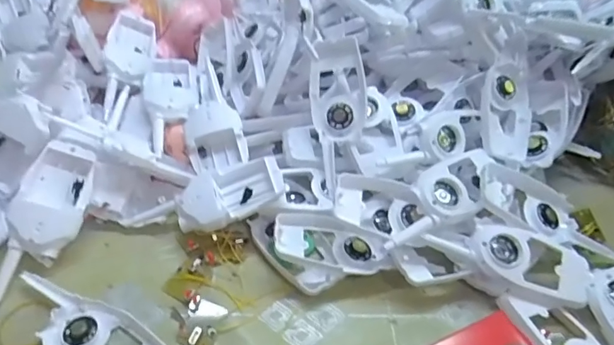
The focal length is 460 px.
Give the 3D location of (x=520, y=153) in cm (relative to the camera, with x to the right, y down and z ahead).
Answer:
(22.9, -2.1, 50.5)

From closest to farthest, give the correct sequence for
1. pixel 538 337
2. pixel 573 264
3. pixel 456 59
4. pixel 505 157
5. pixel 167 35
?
pixel 538 337 < pixel 573 264 < pixel 505 157 < pixel 456 59 < pixel 167 35

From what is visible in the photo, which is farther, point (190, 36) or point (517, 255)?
point (190, 36)

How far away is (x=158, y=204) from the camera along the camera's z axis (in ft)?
1.556

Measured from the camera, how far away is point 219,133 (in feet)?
1.639

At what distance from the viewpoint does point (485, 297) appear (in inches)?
17.26

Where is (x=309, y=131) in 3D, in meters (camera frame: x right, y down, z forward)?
(0.002, -0.046, 0.514)

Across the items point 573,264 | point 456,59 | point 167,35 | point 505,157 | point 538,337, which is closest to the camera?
point 538,337

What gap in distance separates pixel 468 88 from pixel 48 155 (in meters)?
0.462

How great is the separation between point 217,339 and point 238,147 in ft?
0.657

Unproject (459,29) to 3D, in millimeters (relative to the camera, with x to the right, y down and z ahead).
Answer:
(163, -154, 502)

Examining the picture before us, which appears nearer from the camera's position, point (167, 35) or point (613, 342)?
point (613, 342)

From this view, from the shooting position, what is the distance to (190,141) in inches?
19.38

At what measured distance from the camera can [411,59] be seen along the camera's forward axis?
0.536 metres

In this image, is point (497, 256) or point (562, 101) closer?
point (497, 256)

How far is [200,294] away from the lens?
42.2 cm

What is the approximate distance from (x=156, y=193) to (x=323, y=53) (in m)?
0.237

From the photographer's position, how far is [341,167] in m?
0.500

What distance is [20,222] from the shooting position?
407mm

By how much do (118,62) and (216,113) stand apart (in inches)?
6.30

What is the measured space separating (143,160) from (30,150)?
118 millimetres

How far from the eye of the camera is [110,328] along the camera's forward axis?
39.2cm

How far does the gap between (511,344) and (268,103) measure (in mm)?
331
